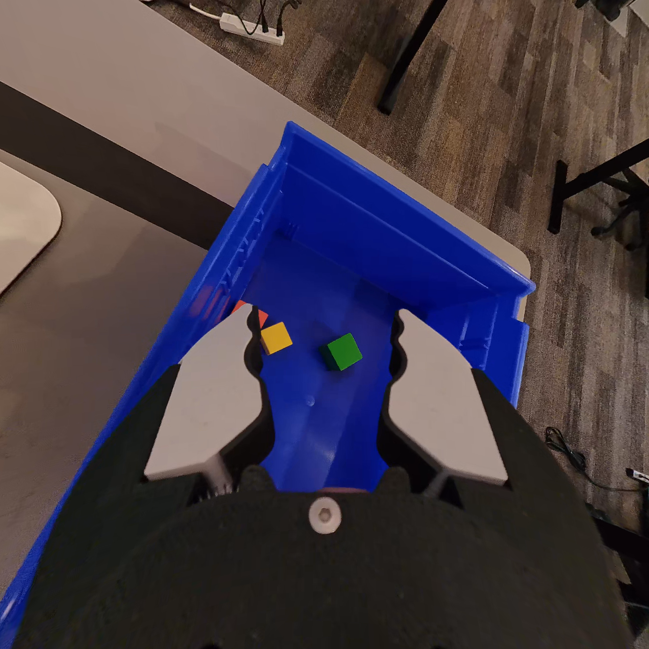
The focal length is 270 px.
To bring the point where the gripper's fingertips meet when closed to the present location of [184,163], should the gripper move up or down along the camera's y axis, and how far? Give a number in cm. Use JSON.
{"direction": "up", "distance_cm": 13.3}

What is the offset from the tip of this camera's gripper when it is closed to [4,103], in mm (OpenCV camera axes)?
(-238, -156, 57)

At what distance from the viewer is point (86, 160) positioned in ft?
0.702

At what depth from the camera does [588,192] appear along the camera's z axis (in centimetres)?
192.1

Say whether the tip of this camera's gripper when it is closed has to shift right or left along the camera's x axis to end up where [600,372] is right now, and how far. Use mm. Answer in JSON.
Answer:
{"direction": "right", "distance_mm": 1693}

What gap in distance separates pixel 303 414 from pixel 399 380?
170mm

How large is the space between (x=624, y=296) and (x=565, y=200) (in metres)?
0.788

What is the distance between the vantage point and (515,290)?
8.55 inches

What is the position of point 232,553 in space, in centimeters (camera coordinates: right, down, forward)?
(-1.5, 3.8, 4.5)

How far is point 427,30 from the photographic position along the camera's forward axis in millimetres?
1239

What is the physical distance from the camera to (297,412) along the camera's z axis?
23.6 centimetres

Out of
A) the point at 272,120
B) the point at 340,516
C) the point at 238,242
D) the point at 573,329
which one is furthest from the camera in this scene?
the point at 573,329

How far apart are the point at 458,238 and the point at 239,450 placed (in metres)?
0.195

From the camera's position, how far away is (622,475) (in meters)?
1.595

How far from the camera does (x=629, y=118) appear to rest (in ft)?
7.552

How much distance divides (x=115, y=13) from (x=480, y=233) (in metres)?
0.427

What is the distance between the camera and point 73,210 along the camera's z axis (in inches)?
8.11

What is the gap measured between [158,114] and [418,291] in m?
0.282

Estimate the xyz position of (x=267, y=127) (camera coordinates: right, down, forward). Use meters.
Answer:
(-0.057, -0.195, 0.270)

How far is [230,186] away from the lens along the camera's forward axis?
0.249 metres

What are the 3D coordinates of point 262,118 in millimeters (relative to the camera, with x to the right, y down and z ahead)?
(-61, -204, 270)

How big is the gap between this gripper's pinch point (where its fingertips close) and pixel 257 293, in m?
0.114

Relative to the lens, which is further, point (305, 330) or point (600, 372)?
point (600, 372)

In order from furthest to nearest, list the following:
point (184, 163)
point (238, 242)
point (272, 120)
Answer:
1. point (272, 120)
2. point (184, 163)
3. point (238, 242)

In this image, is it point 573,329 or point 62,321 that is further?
point 573,329

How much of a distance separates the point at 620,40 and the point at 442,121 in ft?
8.656

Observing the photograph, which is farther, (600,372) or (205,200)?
(600,372)
